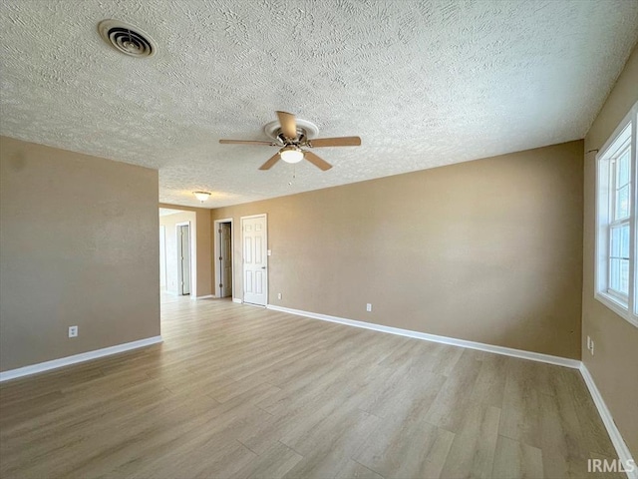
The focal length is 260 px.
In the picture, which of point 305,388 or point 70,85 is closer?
point 70,85

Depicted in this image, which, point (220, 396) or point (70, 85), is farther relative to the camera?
point (220, 396)

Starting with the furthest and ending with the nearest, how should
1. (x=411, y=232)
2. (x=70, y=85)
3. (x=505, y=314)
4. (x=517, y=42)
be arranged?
1. (x=411, y=232)
2. (x=505, y=314)
3. (x=70, y=85)
4. (x=517, y=42)

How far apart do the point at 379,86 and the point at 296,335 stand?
343cm

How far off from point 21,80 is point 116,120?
0.62m

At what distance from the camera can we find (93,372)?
2807mm

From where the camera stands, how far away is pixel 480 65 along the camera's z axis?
5.29 ft

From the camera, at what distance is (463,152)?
3.15 metres

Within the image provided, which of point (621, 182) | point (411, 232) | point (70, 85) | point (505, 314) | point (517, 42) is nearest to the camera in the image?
point (517, 42)

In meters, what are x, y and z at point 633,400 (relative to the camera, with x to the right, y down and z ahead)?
(1.87, 0.96, 1.53)

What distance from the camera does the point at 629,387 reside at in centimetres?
159

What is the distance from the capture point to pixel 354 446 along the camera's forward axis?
5.76 feet

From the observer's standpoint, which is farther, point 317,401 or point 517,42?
point 317,401

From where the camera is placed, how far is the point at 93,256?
323 cm

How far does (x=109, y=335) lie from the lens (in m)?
3.32

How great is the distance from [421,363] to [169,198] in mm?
5722

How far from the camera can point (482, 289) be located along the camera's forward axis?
3.36 meters

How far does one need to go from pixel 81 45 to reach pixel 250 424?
266cm

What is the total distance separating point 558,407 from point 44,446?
3876 mm

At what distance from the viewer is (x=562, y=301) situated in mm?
2914

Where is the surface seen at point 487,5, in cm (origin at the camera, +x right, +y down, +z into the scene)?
(80, -111, 123)

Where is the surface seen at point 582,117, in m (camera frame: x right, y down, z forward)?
(2.35, -1.09, 2.30)

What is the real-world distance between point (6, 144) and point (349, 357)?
14.4 feet
